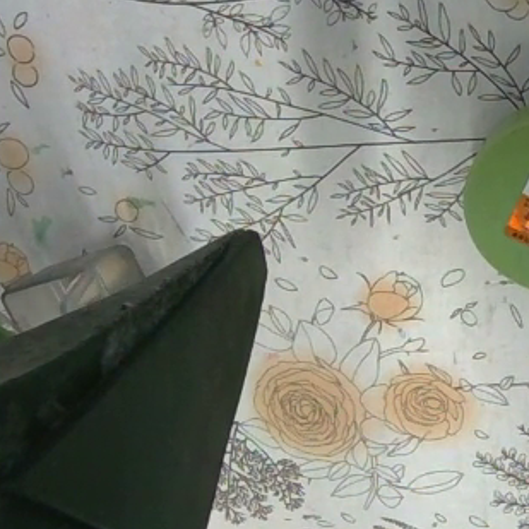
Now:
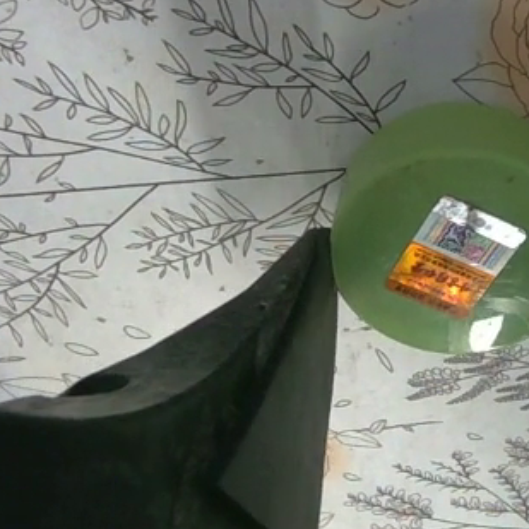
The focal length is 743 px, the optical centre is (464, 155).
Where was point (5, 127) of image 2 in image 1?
[266, 96]
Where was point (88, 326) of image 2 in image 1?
[294, 264]
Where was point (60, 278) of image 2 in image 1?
[281, 220]
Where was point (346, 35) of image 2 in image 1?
[504, 32]
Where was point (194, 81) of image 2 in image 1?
[395, 64]
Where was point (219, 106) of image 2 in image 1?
[411, 85]
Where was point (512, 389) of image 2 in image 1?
out of view
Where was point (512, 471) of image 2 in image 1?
out of view
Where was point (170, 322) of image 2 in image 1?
[354, 265]
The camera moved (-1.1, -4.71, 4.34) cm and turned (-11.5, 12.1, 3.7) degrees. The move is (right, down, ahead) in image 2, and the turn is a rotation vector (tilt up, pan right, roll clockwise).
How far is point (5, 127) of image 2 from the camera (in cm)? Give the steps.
In image 1: (266, 96)
Lens distortion: small
Without the rotation = (266, 96) rotated by (11.5, -12.1, -3.7) degrees = (64, -51)
Shift in y = -51 − 127 = -178 px
Pixels from centre = -51 − 155 = -206 px
Depth = (focal length × move down − pixels from centre × move ahead) / shift = (743 × (-4.71) − (-206) × 4.34) / (-178) = (-3499.53 − (-894.04)) / (-178) = -2605.49 / (-178) = 14.6 cm
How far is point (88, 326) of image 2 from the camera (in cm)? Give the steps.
In image 1: (294, 264)
Lens distortion: small
Without the rotation = (294, 264) rotated by (11.5, -12.1, -3.7) degrees = (124, 133)
Shift in y = 133 − 326 = -193 px
Pixels from centre = 133 − 155 = -22 px
Depth = (focal length × move down − pixels from centre × move ahead) / shift = (743 × (-4.71) − (-22) × 4.34) / (-193) = (-3499.53 − (-95.48)) / (-193) = -3404.05 / (-193) = 17.6 cm
